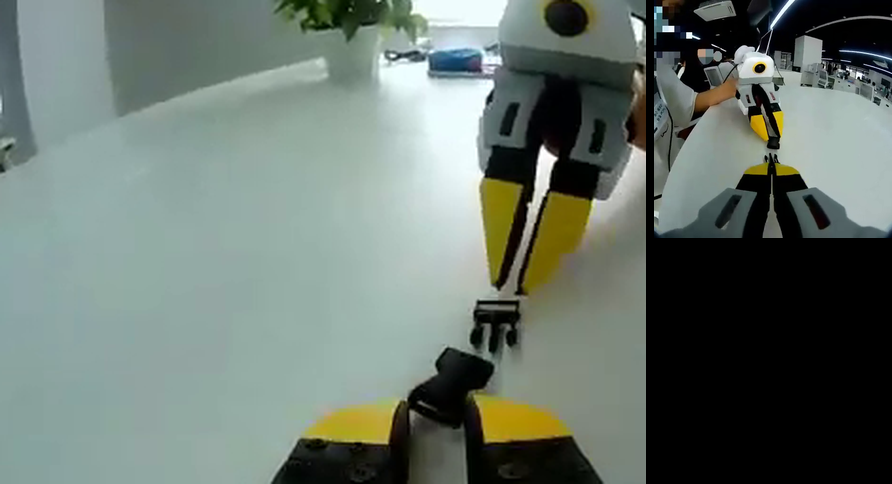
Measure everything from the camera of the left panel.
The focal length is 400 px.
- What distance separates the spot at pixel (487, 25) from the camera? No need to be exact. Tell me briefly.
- 195cm.
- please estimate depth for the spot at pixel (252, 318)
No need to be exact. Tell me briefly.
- Somewhere near 20cm.
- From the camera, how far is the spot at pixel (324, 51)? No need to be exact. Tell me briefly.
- Close to 91cm.
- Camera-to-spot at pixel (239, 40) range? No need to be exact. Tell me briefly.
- Around 255cm.
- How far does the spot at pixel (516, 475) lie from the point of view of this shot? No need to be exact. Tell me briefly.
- 7cm or so.
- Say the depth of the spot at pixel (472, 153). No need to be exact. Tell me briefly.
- 36cm or so.
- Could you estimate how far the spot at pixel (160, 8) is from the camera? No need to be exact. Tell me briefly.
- Roughly 263cm from the viewpoint.
